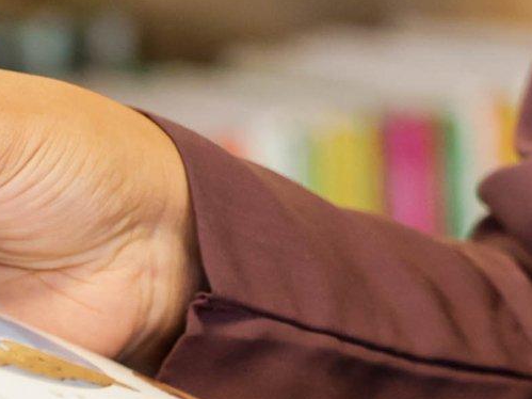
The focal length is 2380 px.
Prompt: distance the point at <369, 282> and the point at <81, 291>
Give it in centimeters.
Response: 12.5 centimeters

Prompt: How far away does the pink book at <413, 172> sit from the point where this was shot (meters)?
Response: 1.662 meters

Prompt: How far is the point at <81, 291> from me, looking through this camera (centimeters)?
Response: 101.4 centimeters

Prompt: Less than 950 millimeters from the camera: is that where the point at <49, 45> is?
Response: nope

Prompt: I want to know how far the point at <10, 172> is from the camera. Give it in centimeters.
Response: 94.5 centimeters

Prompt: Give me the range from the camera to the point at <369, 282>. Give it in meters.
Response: 1.024 meters

